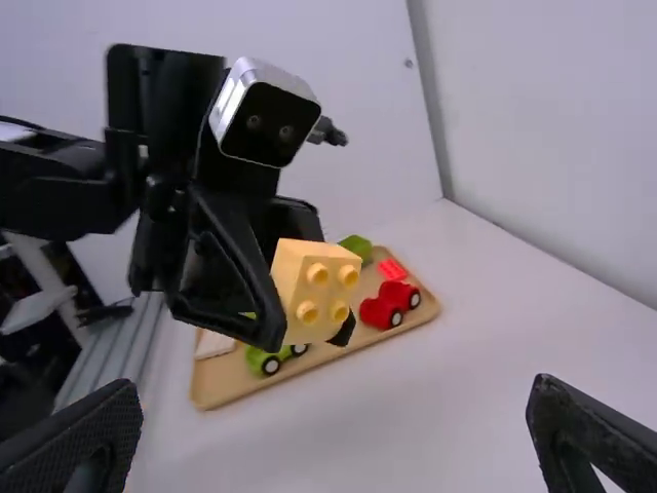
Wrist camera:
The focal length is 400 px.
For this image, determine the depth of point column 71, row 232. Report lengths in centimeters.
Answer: 25.5 centimeters
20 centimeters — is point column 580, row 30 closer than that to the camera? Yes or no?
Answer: no
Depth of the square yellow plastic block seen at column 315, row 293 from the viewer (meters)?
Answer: 0.163 meters
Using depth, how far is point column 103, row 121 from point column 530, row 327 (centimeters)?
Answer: 76.1 centimeters
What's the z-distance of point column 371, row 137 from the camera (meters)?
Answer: 0.848 meters
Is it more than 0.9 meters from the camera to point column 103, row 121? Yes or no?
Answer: no
